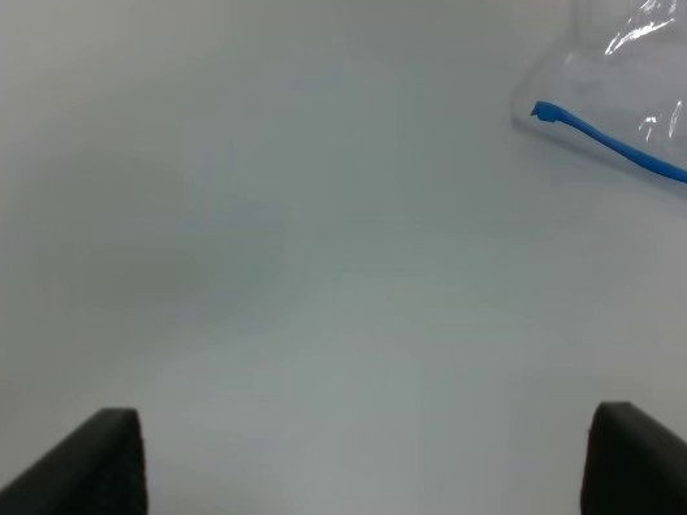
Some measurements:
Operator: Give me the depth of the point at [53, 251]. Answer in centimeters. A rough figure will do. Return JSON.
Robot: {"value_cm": 41}
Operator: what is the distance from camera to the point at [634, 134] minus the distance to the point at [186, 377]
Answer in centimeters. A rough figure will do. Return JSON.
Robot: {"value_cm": 11}
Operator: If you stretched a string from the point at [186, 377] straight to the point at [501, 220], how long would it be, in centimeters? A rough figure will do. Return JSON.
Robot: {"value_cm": 19}
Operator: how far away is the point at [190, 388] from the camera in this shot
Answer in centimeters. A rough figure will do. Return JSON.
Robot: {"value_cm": 38}
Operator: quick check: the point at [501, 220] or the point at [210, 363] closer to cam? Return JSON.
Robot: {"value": "point at [210, 363]"}
